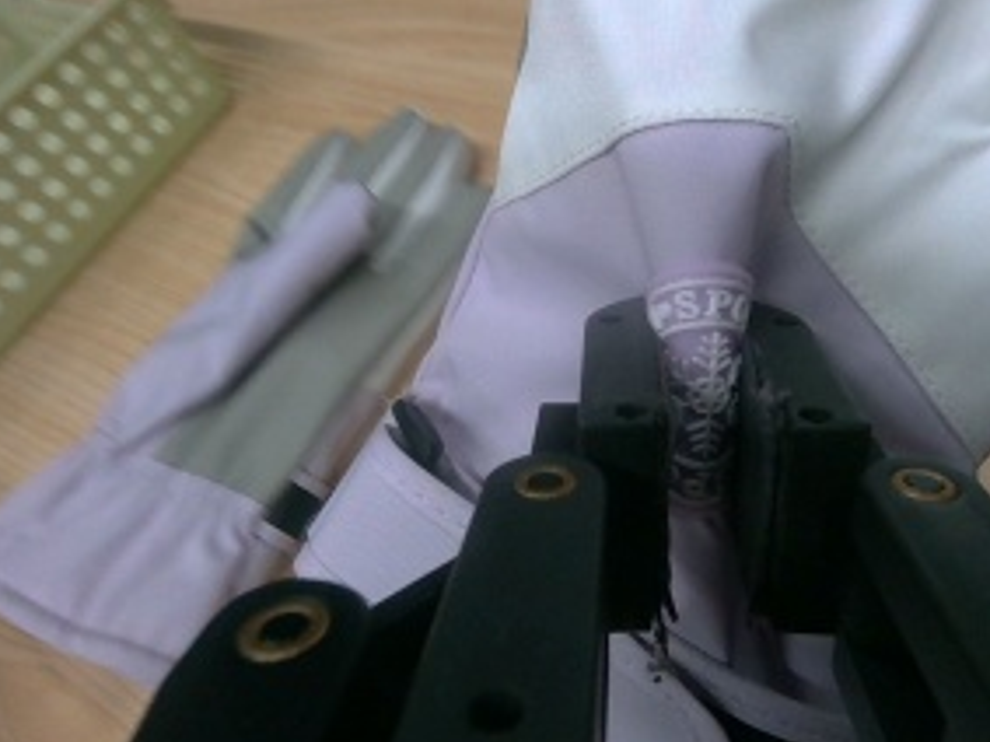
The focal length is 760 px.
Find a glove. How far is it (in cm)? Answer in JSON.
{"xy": [155, 526], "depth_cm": 25.3}
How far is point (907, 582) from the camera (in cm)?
6.2
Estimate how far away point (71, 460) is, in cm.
27.7
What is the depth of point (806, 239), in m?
0.110
